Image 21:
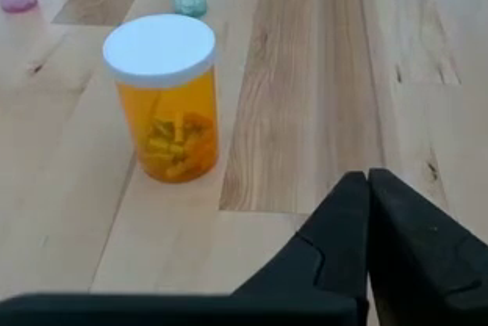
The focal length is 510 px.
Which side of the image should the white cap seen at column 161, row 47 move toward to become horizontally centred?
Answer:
right
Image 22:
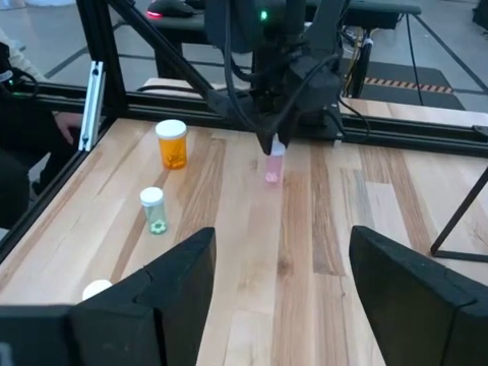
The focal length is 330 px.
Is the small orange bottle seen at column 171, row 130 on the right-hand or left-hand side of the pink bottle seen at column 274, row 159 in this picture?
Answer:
left
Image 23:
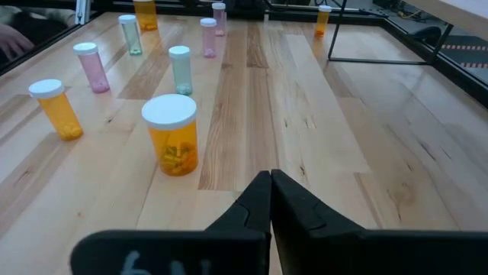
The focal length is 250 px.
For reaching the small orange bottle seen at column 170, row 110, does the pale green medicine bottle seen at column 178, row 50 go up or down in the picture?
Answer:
down
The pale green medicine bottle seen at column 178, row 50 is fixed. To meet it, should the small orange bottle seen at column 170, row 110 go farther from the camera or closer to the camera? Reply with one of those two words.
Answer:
farther
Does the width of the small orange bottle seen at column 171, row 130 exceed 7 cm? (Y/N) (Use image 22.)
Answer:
N
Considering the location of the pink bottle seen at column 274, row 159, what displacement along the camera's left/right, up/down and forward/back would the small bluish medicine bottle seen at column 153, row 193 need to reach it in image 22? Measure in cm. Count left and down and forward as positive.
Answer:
[-15.1, -4.7, 8.1]
